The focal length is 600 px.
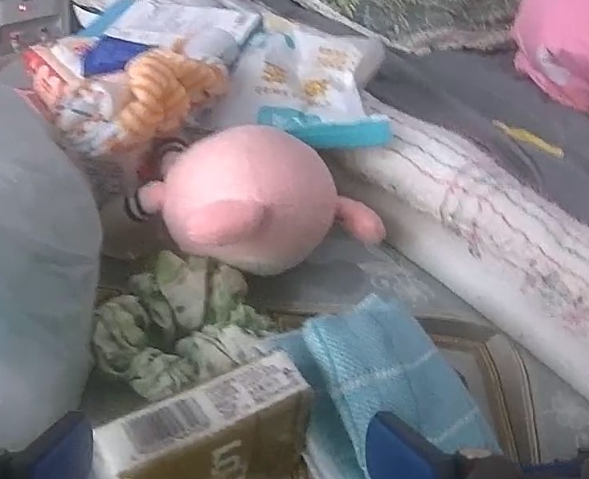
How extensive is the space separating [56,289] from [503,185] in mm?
239

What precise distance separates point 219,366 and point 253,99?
172 mm

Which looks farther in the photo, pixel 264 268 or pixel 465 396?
pixel 264 268

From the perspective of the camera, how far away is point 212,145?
0.281 metres

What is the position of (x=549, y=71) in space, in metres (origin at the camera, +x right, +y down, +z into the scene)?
(0.258, -0.170, 0.553)

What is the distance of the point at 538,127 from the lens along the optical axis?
0.468 meters

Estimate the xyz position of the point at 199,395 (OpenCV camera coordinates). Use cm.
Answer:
(-3.0, 5.1, 19.0)

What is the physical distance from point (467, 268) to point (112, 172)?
19.2cm

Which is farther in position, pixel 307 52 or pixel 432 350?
pixel 307 52

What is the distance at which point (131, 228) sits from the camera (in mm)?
305

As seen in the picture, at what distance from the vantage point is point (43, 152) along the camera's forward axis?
25.4 centimetres

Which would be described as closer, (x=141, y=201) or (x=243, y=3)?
(x=141, y=201)

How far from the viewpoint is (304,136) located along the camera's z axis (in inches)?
13.13

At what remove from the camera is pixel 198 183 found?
0.889ft

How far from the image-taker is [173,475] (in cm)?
17.5

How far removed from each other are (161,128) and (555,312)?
22.0 centimetres

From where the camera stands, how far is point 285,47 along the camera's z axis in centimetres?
37.5

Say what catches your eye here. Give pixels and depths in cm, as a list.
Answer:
- pink plush (256, 210): 25.9 cm
- green scrunchie (176, 330): 25.9 cm
- bed (546, 258): 29.1 cm
- olive tissue pack (208, 451): 18.0 cm
